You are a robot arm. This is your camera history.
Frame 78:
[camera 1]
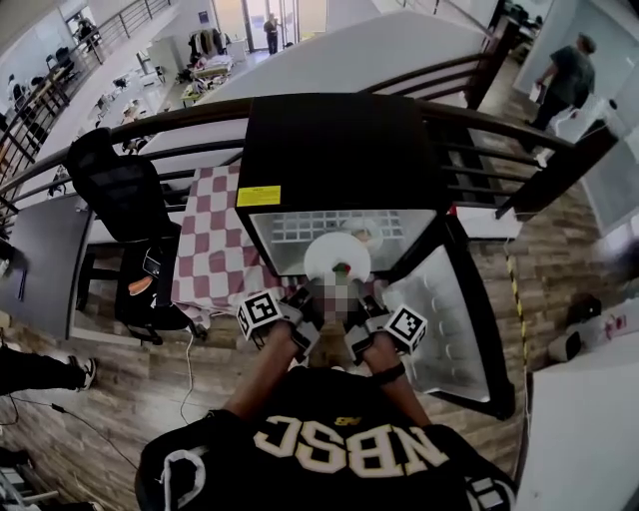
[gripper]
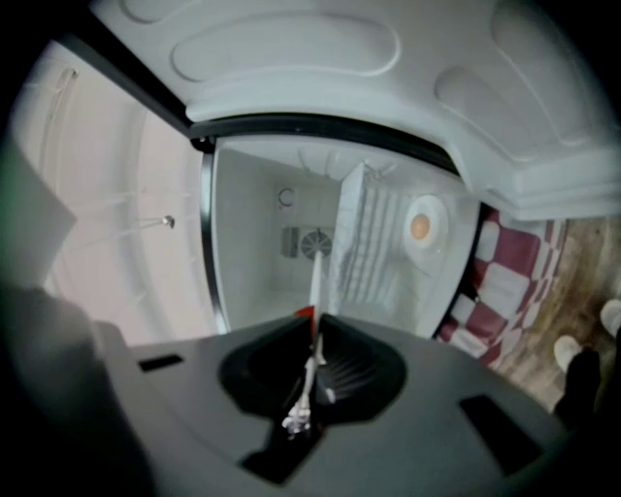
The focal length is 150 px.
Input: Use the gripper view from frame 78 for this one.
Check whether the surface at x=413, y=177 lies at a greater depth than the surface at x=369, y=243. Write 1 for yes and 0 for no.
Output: 0
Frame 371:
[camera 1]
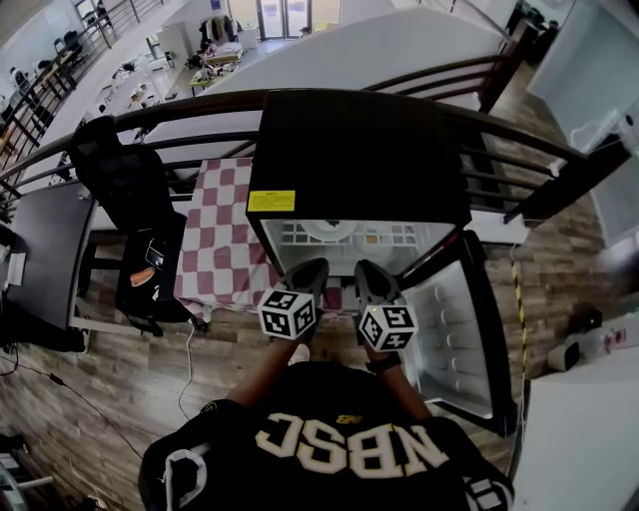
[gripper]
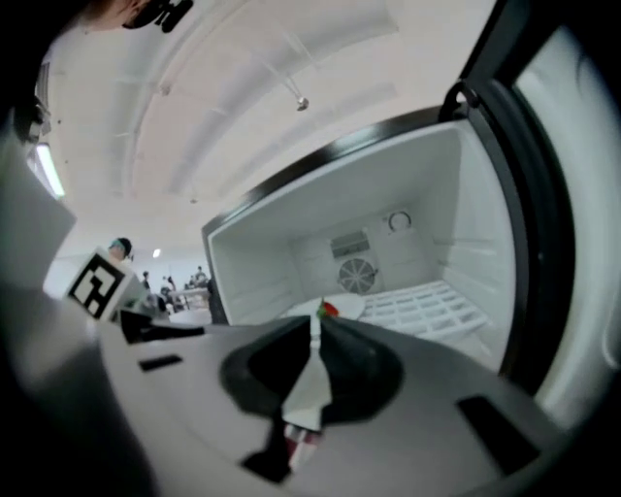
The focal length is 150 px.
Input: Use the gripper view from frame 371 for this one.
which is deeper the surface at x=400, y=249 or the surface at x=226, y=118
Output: The surface at x=226, y=118 sits farther back.
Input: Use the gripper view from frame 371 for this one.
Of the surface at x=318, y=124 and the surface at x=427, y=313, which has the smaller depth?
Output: That would be the surface at x=427, y=313.
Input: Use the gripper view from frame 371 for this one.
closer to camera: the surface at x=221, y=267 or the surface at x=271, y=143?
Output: The surface at x=221, y=267 sits closer.
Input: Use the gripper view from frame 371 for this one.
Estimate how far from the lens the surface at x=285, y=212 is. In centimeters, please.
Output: I'd estimate 19.8 centimetres.
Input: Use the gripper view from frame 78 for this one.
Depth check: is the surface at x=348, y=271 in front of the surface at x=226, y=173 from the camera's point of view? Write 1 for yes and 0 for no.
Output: 0
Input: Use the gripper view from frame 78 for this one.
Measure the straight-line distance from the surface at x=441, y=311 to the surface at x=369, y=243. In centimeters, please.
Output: roughly 24.1 centimetres
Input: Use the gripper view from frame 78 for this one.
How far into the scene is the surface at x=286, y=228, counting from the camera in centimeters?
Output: Maybe 38.5 centimetres.
